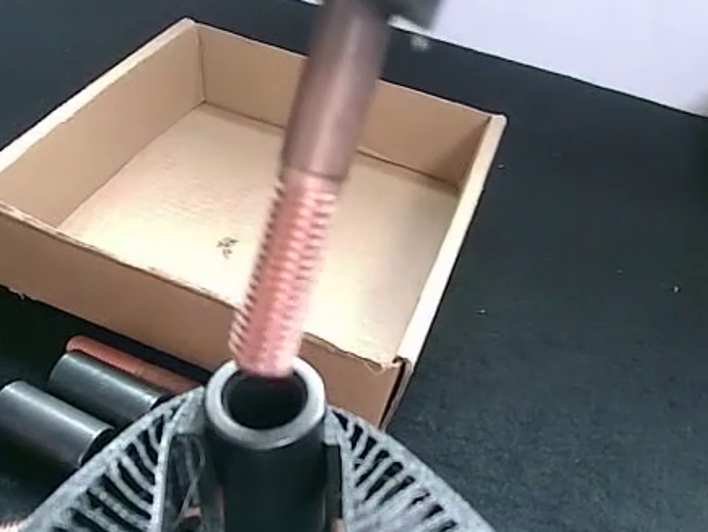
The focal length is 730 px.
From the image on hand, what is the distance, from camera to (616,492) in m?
0.242

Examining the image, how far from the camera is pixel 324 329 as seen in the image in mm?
270

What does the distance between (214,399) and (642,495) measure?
0.179 metres

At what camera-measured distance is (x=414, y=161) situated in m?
0.354

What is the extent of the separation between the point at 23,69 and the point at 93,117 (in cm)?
11.1

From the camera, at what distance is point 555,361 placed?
281 mm

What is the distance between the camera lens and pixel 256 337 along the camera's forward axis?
0.108 m

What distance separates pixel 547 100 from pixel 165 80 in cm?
22.0

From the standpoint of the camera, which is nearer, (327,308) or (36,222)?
(36,222)

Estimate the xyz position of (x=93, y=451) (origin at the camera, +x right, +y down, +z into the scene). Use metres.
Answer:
(-0.077, 0.055, 0.210)

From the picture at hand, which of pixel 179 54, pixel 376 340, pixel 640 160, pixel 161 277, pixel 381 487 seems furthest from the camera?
pixel 640 160

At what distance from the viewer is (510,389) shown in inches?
10.50

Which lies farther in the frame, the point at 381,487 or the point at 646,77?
the point at 646,77

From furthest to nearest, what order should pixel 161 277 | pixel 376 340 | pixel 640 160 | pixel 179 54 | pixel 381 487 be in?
1. pixel 640 160
2. pixel 179 54
3. pixel 376 340
4. pixel 161 277
5. pixel 381 487

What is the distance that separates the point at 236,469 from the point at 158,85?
253 mm

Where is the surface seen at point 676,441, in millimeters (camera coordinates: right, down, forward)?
(112, 62, 261)

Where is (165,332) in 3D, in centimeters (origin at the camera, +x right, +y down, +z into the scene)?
(-6.3, 2.2, 24.3)

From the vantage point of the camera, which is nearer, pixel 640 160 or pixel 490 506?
pixel 490 506

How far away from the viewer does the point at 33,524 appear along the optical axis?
0.293 feet

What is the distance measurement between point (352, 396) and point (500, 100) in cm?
25.1

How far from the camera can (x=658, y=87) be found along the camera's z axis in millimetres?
447

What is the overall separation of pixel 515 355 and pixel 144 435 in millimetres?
192

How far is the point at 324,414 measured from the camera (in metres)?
0.118
